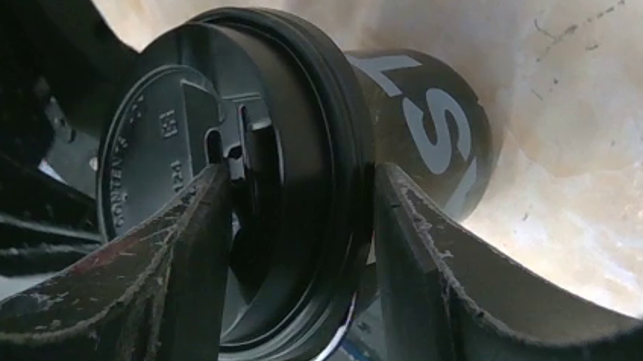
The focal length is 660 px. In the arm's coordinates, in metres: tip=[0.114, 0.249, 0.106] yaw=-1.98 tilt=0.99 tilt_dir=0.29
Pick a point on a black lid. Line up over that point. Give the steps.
Black lid: pixel (246, 102)
Spot straight below the gripper: (387, 149)
Gap right in the image ≈ -0.007 m
Gap up in the image ≈ 0.017 m
Image right, in the arm's axes = (cos(yaw), sin(yaw)) = (cos(-1.98), sin(-1.98)) = (-0.398, -0.917)
Image up, in the arm's axes = (-sin(yaw), cos(yaw)) = (0.917, -0.398)
Move = gap right · image right + gap up · image up = -0.007 · (-0.398, -0.917) + 0.017 · (0.917, -0.398) = (0.018, 0.000) m
Goal = tip + move = (0.114, 0.249) + (0.018, 0.000) = (0.132, 0.249) m
Length of the move = √(0.018² + 0.000²) = 0.018 m
Lined up before the move (within 0.02 m)? 0.018 < 0.02, so yes
